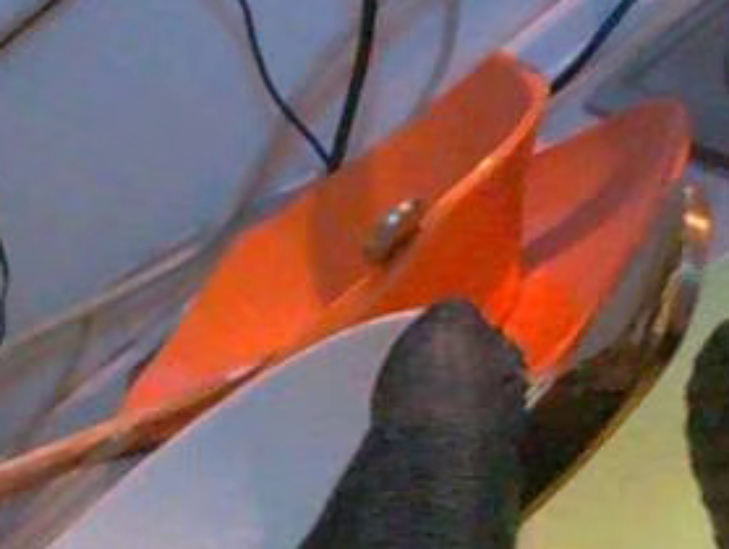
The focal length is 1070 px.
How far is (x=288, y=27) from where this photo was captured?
1.754 ft

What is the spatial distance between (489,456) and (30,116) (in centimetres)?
50.5

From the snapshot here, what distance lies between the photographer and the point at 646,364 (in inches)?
3.91

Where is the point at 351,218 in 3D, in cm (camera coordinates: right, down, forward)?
(-0.5, -2.3, 44.1)

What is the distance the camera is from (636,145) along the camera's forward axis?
0.38 meters

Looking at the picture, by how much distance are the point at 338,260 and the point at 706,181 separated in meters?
0.16

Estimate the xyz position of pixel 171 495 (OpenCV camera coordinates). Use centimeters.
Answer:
(-4.3, 5.0, 24.6)

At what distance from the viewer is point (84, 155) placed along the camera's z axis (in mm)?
550

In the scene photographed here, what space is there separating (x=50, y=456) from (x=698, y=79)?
0.30m

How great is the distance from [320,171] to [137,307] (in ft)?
0.39

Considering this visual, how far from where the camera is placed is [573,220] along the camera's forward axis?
14.96 inches

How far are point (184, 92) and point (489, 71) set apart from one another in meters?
0.20

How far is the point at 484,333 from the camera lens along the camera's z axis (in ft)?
0.31

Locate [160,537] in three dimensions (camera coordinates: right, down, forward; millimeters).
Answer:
(-45, 59, 242)

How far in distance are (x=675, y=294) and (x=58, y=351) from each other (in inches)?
20.29

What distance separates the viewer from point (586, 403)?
102mm

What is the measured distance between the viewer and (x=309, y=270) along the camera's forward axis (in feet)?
1.44

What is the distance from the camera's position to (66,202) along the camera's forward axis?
55.7 centimetres
